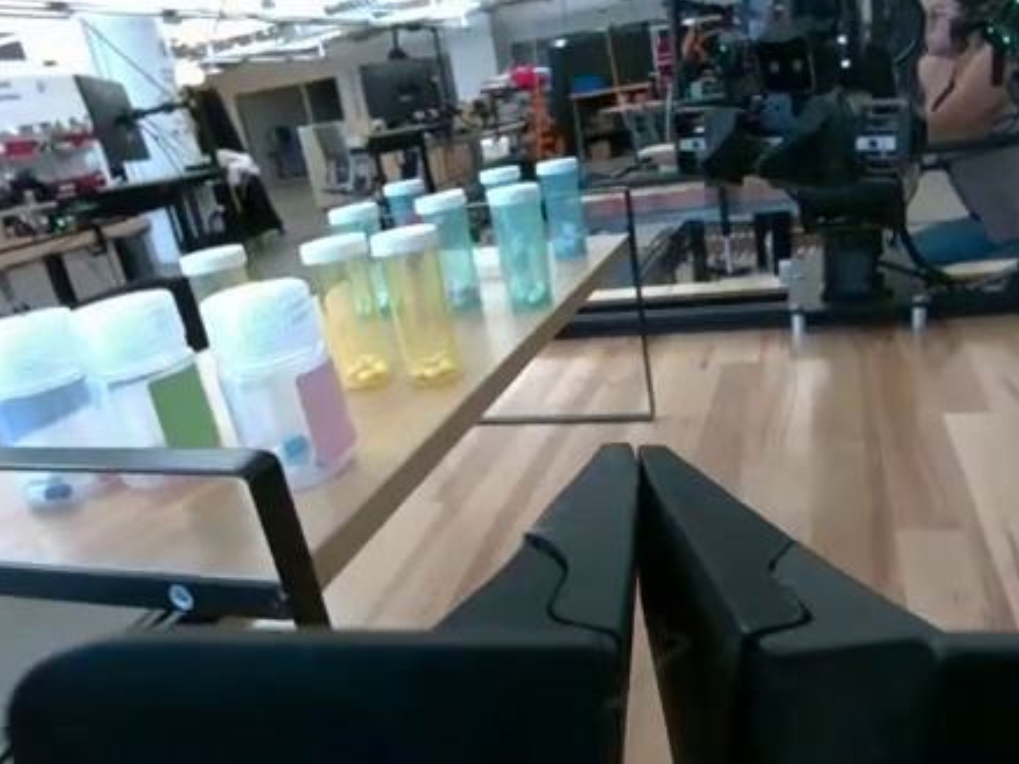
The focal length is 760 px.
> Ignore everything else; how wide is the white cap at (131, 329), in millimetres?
approx. 35mm
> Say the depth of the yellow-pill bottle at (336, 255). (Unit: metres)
approx. 0.31m
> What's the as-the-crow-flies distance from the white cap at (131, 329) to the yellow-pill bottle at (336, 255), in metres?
approx. 0.09m
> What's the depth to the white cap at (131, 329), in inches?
approx. 10in
